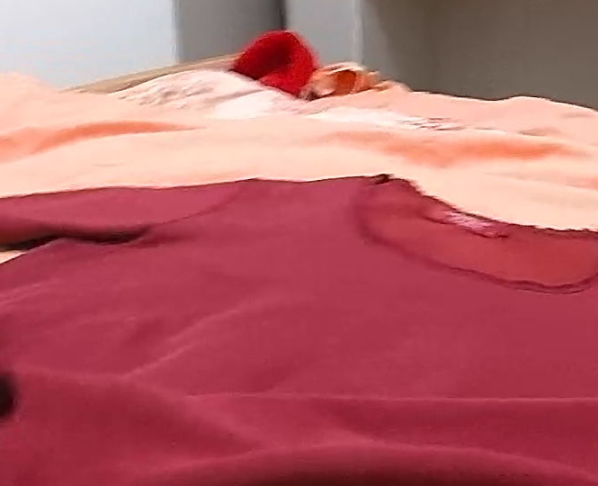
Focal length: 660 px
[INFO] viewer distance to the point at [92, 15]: 187.1 cm.
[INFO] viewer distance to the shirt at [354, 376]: 26.2 cm.
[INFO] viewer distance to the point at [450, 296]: 32.8 cm.
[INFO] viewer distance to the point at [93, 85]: 118.3 cm.
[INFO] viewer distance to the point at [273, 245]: 39.4 cm.
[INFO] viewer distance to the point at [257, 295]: 33.5 cm.
